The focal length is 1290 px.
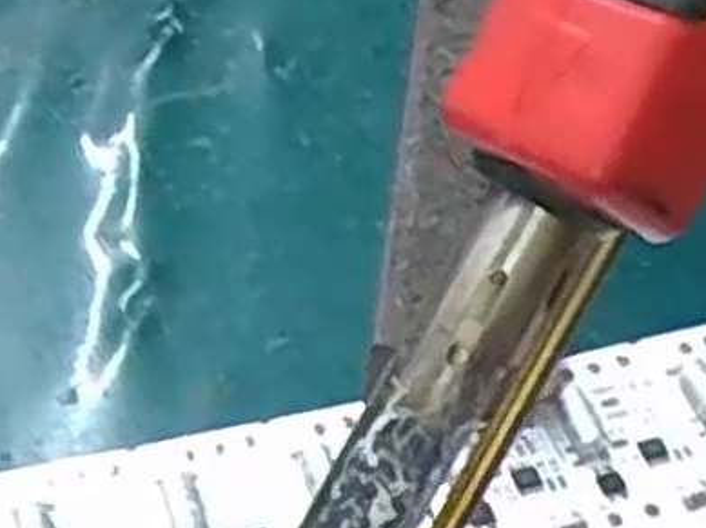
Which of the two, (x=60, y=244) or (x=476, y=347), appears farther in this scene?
(x=60, y=244)

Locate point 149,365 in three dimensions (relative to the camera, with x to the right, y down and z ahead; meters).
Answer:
(-0.039, 0.020, 0.248)

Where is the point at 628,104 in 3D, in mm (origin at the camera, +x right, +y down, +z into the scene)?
(30, -18, 144)

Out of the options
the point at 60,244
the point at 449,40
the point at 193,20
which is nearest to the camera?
the point at 60,244

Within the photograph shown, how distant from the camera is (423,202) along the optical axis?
0.26 meters

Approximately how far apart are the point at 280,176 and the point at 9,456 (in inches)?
3.54

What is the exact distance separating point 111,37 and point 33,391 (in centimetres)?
11.0

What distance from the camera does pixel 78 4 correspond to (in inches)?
12.80

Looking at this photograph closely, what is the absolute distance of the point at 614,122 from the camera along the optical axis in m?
0.14

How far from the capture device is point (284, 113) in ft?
1.00

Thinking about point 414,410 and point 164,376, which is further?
point 164,376

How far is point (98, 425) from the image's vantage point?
0.24 meters

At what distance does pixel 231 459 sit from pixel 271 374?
0.02 metres

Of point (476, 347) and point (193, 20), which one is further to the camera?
point (193, 20)

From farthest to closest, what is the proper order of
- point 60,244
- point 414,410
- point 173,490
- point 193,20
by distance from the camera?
point 193,20
point 60,244
point 173,490
point 414,410

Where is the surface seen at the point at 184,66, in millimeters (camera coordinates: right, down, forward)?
(-41, -48, 312)

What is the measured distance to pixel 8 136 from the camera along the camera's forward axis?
11.45 inches

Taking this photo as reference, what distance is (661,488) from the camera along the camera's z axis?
0.24 metres

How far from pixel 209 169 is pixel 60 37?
5.8 centimetres

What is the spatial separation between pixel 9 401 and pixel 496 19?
130mm

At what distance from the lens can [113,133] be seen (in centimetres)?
29.5

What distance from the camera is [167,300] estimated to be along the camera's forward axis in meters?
0.26

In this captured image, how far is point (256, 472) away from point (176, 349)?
0.107 feet
